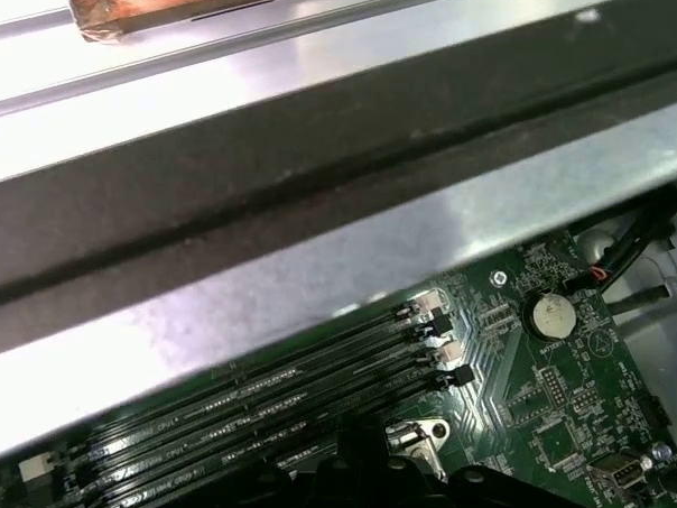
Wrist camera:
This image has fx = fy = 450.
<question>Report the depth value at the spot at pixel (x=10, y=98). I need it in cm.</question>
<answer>20.4 cm</answer>
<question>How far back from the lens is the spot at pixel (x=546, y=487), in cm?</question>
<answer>18.1 cm</answer>
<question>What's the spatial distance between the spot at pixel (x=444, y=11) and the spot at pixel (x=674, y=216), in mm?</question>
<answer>161 mm</answer>
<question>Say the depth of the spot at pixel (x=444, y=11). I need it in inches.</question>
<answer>9.7 in</answer>
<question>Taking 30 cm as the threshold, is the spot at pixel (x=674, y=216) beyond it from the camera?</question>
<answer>no</answer>
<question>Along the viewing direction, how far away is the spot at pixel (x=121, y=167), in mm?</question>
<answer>33 mm</answer>
